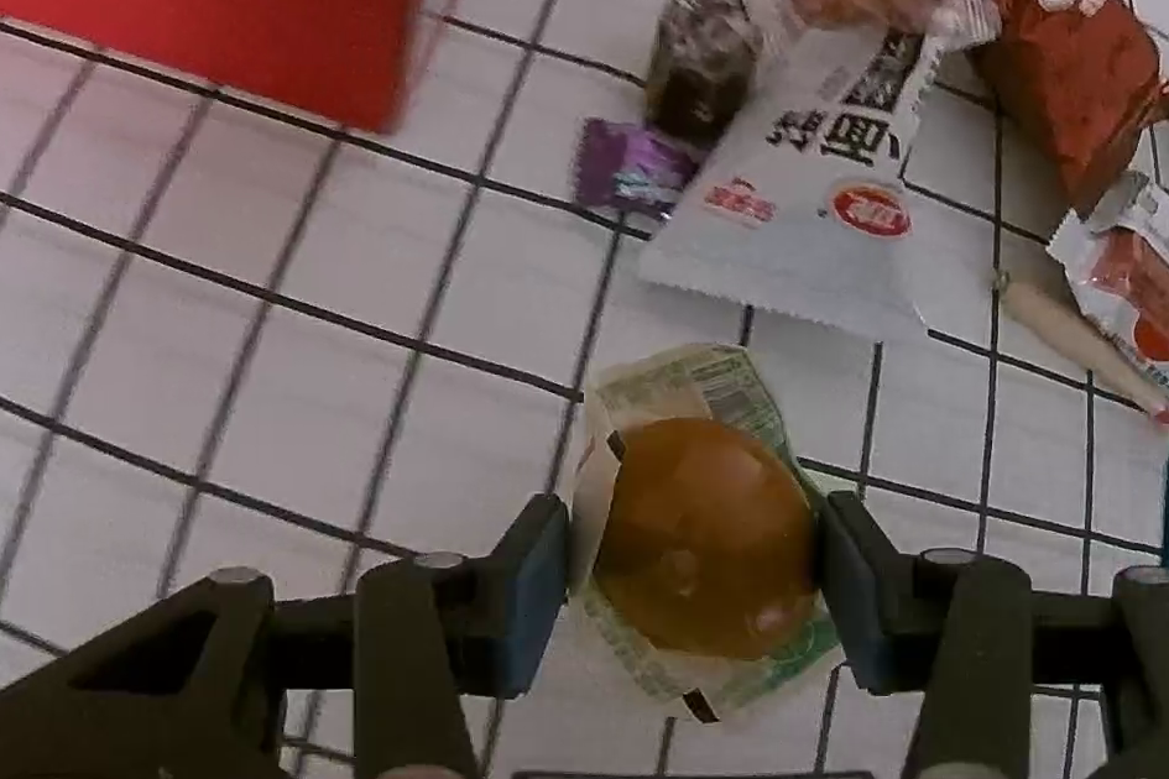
If they were matching objects, which would take up fewer pixels in this wrist-camera shot, the brown bun or the small purple packet near (637, 171)?
[A] the small purple packet [B] the brown bun
Answer: [A]
A rope from the camera is just long enough to reach the small purple packet near (637, 171). Would it reach the brown bun too?
[A] yes [B] no
Answer: [A]
